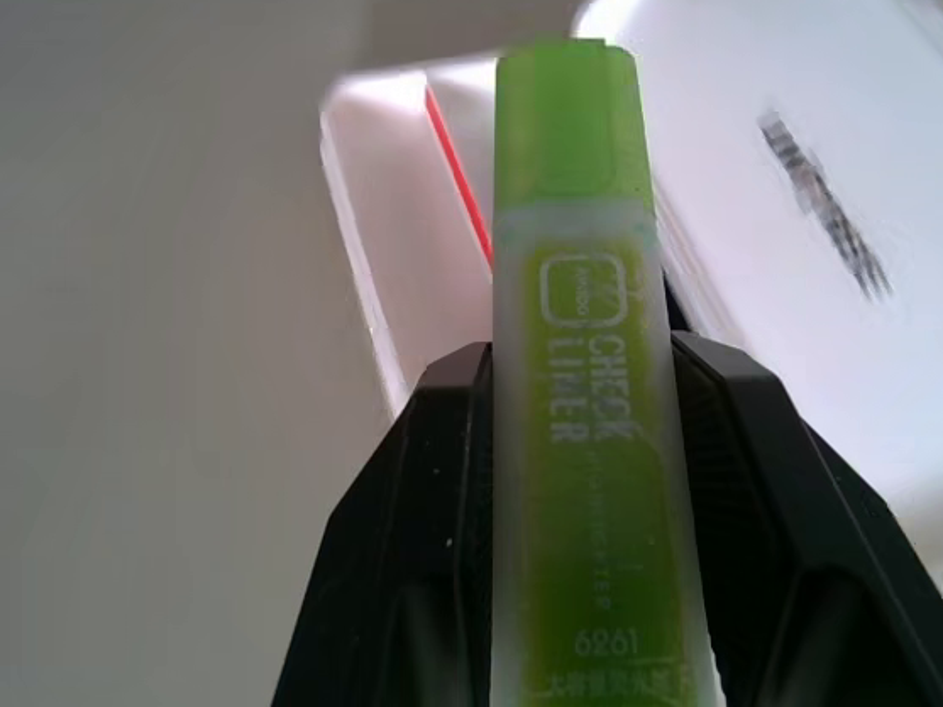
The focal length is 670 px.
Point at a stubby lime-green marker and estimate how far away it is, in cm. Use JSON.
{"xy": [596, 580], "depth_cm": 7.3}
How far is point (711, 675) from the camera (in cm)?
7.1
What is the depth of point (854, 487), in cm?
6.9
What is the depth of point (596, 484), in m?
0.076
